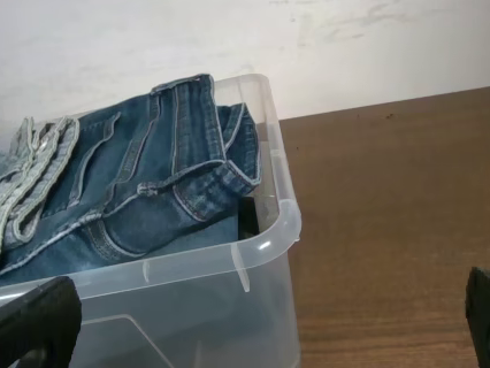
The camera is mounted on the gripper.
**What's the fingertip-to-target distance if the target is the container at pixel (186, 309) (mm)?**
143 mm

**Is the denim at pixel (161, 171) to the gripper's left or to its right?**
Left

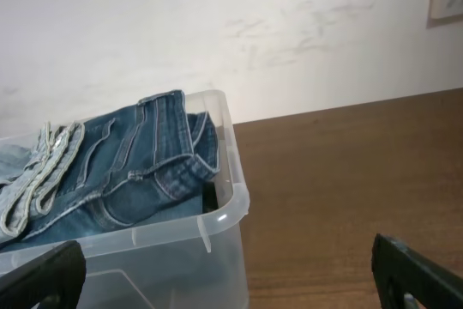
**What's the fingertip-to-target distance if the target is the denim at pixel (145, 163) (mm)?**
183 mm

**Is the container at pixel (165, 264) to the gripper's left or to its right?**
Left

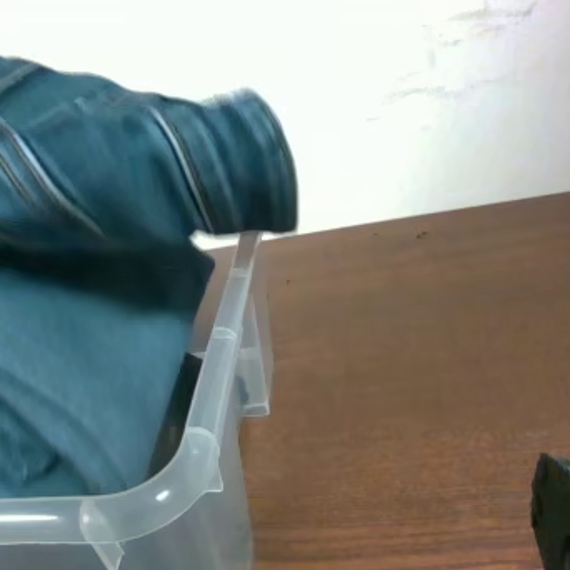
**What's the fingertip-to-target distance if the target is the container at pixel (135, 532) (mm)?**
67 mm

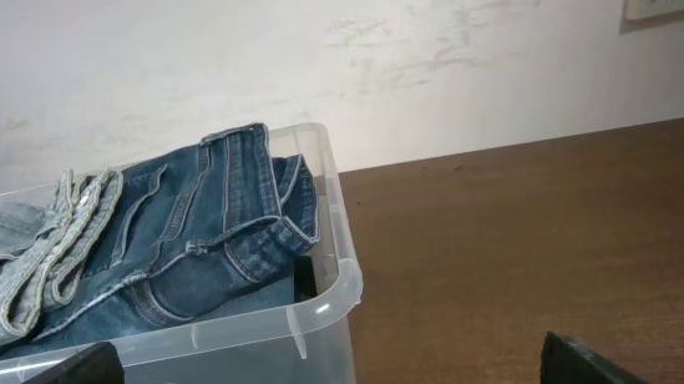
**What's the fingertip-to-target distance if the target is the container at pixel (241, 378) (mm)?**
143 mm

